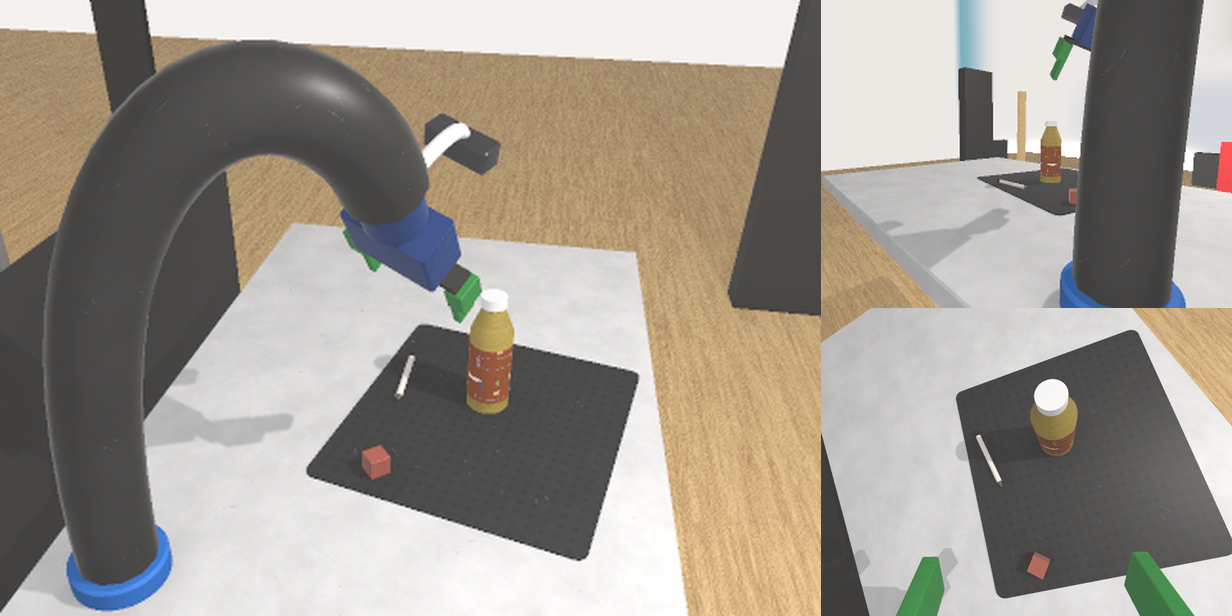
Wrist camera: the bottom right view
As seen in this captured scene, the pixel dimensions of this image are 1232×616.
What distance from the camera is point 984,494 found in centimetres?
35.0

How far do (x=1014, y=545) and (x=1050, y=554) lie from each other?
5.2 cm

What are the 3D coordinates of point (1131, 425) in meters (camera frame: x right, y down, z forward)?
(0.147, -0.052, 0.334)

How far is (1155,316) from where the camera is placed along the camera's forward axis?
995 mm

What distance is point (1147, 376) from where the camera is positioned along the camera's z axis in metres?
0.343

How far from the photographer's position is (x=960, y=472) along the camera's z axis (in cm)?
36.5

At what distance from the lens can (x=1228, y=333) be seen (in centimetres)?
93.5

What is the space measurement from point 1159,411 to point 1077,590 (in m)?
0.271

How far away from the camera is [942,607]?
331 millimetres

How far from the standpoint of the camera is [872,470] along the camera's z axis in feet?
1.288

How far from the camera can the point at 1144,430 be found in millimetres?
330

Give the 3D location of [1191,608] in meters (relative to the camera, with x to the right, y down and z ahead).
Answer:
(0.196, 0.175, 0.287)

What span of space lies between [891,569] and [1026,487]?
0.258 metres

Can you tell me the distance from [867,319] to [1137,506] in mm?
621

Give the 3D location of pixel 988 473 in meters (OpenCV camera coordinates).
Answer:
(-0.060, 0.019, 0.354)

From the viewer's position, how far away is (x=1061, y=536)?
0.321 meters
